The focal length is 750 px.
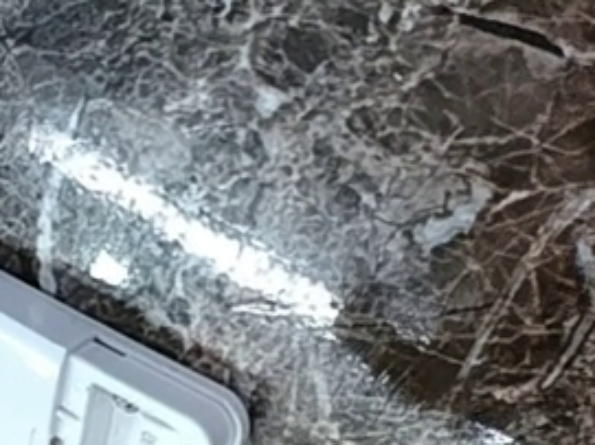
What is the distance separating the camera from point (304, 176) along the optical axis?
0.131 meters

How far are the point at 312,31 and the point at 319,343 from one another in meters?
0.055

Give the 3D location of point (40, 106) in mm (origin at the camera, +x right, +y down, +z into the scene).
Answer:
(-54, -24, 150)

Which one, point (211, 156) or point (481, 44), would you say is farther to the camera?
point (211, 156)

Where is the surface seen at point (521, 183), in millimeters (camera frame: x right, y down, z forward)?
(36, -6, 117)

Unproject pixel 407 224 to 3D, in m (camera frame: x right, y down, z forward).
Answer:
(0.018, 0.000, 0.126)

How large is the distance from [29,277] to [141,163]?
0.138ft

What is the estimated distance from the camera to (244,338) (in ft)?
0.466

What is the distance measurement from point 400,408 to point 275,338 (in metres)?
0.027

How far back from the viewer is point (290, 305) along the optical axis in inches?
5.40

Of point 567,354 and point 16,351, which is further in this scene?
point 16,351

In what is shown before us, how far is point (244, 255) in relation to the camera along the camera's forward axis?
0.138 m

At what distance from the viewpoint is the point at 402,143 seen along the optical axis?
12.3 cm

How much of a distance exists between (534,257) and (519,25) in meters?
0.037

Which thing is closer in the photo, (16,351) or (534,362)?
(534,362)

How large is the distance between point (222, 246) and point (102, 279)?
30 mm

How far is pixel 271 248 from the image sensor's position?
5.36 inches

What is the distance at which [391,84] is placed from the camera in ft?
0.400

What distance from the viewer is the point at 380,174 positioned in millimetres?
126

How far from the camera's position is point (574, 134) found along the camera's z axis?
4.43 inches
